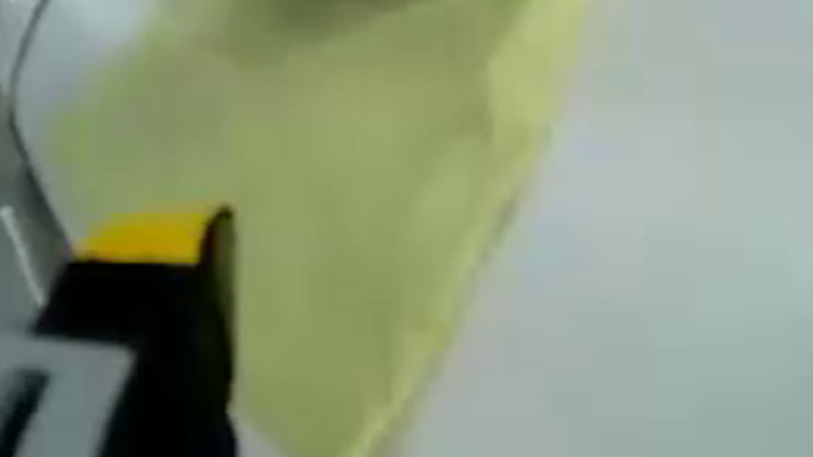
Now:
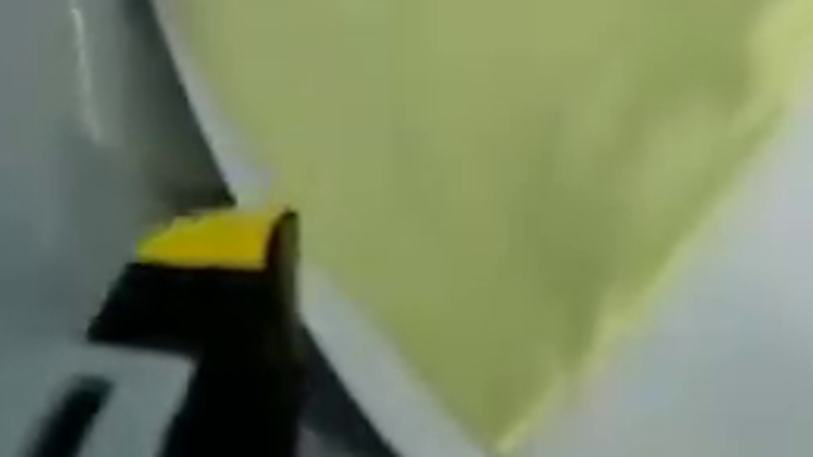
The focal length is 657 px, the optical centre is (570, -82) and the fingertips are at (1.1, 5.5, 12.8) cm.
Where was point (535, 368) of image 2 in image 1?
[358, 403]
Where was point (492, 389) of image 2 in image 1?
[325, 432]
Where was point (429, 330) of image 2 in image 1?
[271, 392]
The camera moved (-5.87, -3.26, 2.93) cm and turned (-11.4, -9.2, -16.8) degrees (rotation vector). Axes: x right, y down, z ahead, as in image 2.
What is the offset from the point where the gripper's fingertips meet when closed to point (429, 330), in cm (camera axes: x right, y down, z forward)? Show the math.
In image 1: (271, 392)
Lens distortion: too large to triangulate
Depth ≈ 15.8 cm
Right of the camera ≈ -4.0 cm
Down from the camera ≈ 11.7 cm
From the fingertips = (right, down, depth) - fingertips = (-4.0, 11.7, 15.8) - (1.1, 5.5, 12.8) = (-5.1, 6.2, 3.0) cm
Between the fingers? no
